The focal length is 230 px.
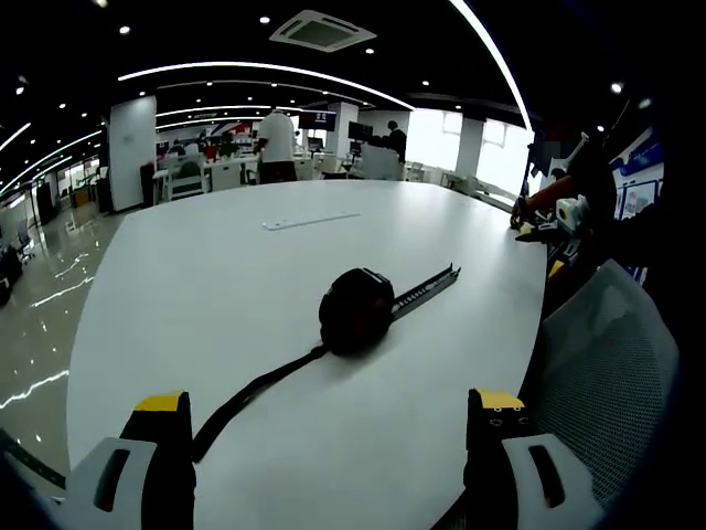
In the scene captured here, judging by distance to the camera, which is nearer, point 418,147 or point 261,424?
point 261,424

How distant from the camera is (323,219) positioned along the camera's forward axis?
62.3 centimetres

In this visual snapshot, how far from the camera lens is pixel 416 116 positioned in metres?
5.231

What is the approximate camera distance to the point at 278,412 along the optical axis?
7.19 inches

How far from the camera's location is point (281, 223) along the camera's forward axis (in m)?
0.574

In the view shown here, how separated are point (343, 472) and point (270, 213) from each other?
2.084ft

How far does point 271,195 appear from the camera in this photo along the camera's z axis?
0.826m

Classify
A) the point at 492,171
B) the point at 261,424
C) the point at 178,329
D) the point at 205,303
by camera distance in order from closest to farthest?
the point at 261,424 → the point at 178,329 → the point at 205,303 → the point at 492,171

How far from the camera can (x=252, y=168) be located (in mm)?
3473

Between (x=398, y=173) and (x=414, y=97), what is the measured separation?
4.882 metres

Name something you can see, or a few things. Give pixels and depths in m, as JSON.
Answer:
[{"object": "tape measure", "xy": [355, 310], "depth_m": 0.223}]

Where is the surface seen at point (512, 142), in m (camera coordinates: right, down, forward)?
(3.969, -3.168, 3.594)

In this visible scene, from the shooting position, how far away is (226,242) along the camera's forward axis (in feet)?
1.504

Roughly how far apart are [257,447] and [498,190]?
5911mm

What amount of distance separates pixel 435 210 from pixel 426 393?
86.7cm

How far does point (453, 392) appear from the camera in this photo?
8.29 inches

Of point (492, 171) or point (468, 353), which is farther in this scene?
point (492, 171)

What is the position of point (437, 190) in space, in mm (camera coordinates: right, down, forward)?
(685, -635, 1467)
